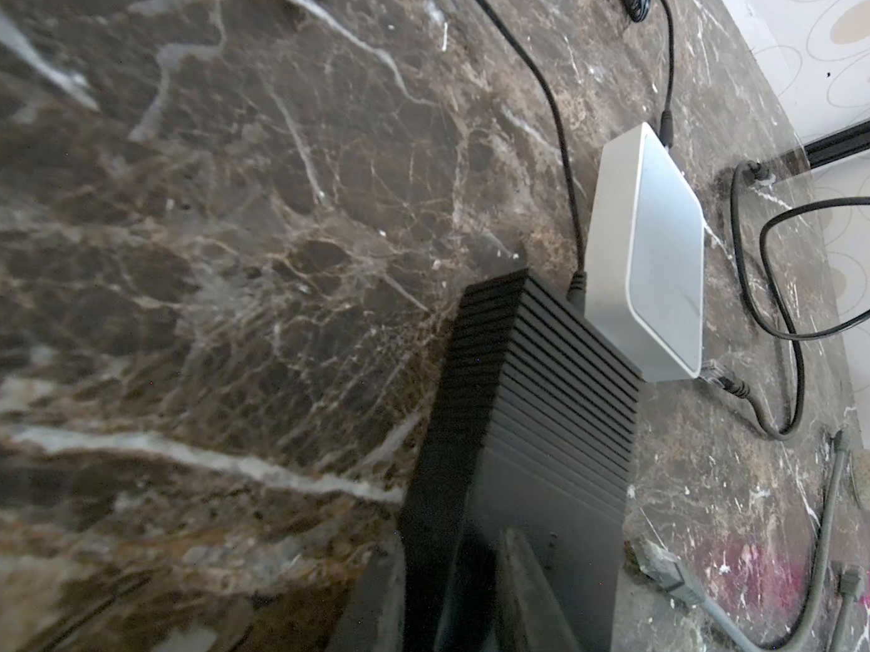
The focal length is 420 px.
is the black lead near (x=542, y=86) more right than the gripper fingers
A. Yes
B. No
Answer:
A
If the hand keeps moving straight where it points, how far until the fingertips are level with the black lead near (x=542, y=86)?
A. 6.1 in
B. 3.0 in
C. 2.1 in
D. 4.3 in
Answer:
A
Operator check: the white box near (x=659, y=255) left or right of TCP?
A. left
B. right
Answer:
B
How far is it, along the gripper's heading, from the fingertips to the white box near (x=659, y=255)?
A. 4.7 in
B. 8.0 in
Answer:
A
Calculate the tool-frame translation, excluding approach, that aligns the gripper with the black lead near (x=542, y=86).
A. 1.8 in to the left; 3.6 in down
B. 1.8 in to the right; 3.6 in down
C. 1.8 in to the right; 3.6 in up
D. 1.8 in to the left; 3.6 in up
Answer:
C
